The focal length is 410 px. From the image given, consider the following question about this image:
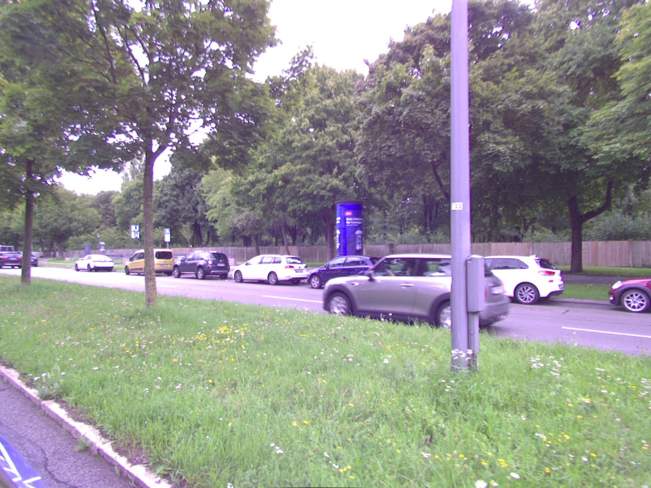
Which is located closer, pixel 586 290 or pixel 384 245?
pixel 586 290

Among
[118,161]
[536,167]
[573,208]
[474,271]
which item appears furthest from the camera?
[573,208]

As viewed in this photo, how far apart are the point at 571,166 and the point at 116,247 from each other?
78.9 m

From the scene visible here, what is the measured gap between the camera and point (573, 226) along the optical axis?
2100 centimetres

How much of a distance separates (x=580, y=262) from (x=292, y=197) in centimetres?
1607

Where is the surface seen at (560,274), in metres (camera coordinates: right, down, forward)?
(7.12, 0.91, 12.37)

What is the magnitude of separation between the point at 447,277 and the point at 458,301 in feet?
1.60

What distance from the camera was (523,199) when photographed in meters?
22.0

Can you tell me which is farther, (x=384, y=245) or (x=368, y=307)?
(x=384, y=245)

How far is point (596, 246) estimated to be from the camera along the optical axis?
1142 inches

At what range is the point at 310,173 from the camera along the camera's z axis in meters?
27.8

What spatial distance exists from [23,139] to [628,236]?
33694 millimetres

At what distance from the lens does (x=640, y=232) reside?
28.0m

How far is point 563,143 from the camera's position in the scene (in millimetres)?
16418

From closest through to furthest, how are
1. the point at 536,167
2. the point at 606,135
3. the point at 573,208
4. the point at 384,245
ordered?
the point at 606,135 < the point at 536,167 < the point at 573,208 < the point at 384,245

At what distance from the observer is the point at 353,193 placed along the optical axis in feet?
80.9

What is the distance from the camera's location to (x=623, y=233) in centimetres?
2891

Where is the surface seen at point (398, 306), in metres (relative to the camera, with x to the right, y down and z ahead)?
(1.38, 1.13, 7.65)

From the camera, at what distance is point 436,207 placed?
43.8 metres

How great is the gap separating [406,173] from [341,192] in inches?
300

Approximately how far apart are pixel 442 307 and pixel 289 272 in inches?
499

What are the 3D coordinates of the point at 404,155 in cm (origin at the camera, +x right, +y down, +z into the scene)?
(281, -310, 1454)

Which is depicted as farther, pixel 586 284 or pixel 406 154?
pixel 586 284
